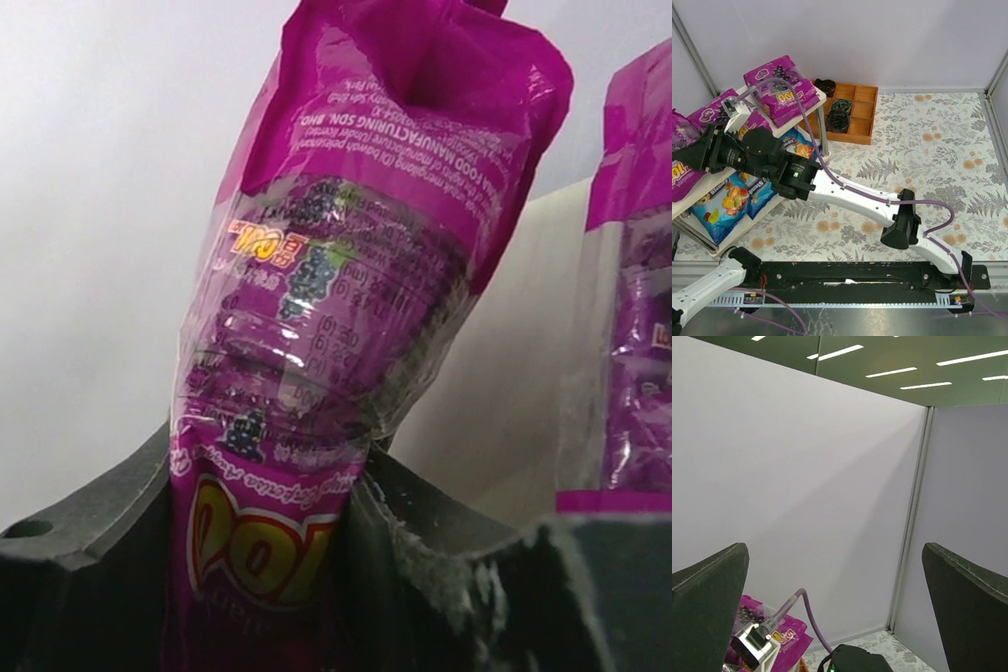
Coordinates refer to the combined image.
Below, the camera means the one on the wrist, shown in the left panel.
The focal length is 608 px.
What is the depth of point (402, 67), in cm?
10.3
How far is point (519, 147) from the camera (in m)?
0.101
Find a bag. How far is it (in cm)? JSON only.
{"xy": [336, 280], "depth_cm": 8.9}
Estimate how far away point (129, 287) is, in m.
0.396
